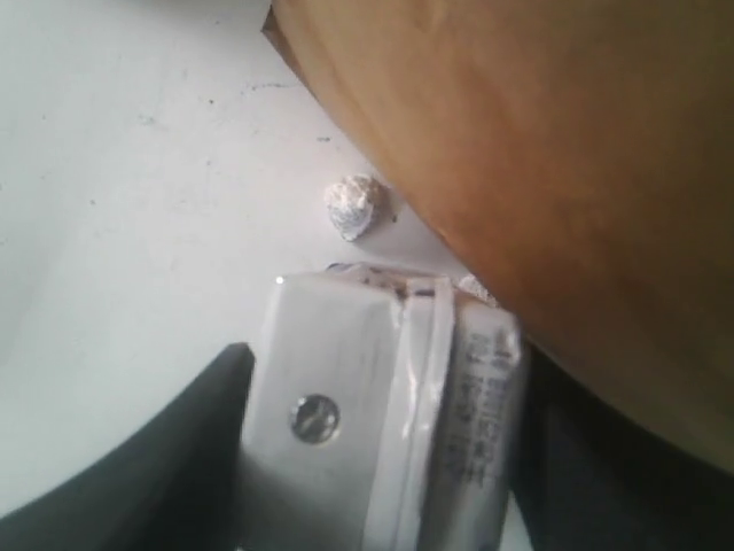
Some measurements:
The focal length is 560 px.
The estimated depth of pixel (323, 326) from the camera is 9.0 cm.
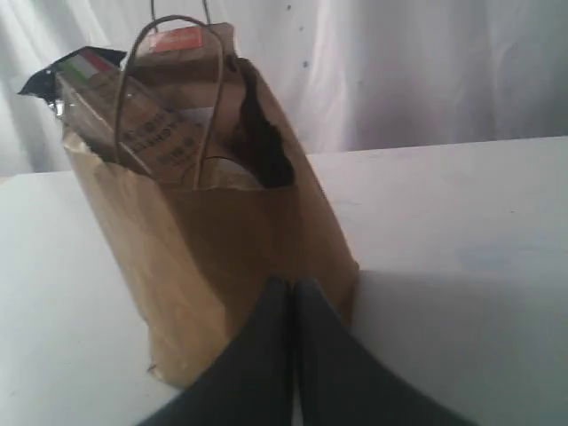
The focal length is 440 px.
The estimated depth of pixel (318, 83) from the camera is 81.5 cm.
